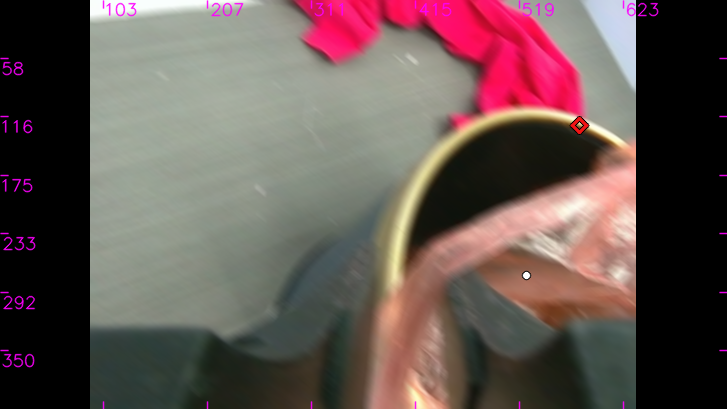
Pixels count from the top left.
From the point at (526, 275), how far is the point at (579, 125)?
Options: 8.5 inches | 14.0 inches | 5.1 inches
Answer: 5.1 inches
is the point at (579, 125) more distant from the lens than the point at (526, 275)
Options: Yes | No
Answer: Yes
